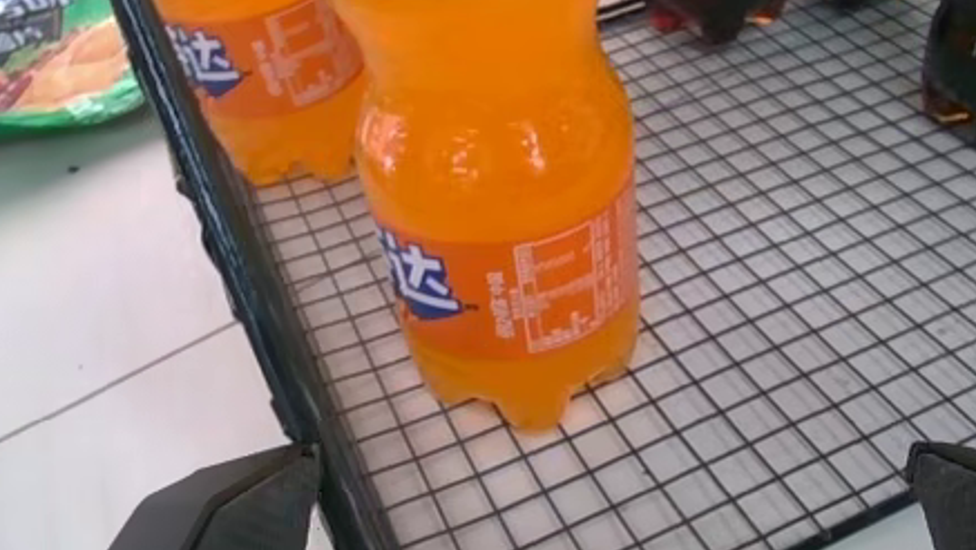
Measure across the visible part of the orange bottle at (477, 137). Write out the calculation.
Real size ≈ 5.9 cm
Edges: (356, 147), (633, 126)
Size in pixels = sqrt((633 - 356)^2 + (147 - 126)^2) = 278 px
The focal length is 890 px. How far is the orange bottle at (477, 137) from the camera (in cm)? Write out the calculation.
Distance = focal length * real size / size in pixels = 890 * 5.9 / 278 = 18.9 cm
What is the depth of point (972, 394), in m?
0.223
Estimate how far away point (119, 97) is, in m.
0.343
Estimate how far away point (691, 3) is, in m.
0.334
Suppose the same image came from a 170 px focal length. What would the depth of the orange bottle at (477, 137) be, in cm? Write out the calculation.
Distance = focal length * real size / size in pixels = 170 * 5.9 / 278 = 3.6 cm
